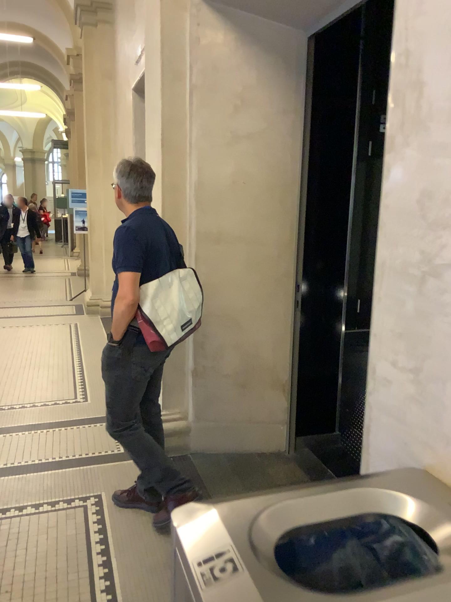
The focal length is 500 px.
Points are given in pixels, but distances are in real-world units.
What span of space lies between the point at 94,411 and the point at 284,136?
2433mm

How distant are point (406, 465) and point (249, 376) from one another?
2.02 metres

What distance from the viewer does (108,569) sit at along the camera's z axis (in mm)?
2180

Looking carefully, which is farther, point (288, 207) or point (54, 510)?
point (288, 207)

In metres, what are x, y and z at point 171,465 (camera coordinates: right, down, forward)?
(-0.26, 0.80, 2.40)

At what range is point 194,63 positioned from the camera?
2.83 meters

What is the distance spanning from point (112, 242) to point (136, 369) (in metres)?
0.60

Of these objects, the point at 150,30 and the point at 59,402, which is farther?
the point at 59,402

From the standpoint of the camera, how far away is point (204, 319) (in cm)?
308

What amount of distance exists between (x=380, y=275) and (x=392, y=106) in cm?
40

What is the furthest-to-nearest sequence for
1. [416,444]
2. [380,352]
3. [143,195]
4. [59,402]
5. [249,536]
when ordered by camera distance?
1. [59,402]
2. [143,195]
3. [380,352]
4. [416,444]
5. [249,536]

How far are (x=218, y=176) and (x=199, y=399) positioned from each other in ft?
4.60

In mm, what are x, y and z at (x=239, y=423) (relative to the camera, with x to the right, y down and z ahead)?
(85, 805, 3242)

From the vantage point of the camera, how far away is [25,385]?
14.1ft

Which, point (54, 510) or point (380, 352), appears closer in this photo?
point (380, 352)

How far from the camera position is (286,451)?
328 cm

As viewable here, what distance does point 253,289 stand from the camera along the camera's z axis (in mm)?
3074

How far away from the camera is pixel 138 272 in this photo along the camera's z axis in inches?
86.8

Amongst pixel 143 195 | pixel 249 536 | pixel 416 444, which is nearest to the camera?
pixel 249 536

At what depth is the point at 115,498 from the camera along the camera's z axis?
269 centimetres

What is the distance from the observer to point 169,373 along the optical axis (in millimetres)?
3156

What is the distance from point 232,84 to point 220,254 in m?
0.97

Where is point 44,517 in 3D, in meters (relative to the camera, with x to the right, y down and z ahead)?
(-0.92, 1.11, 2.53)
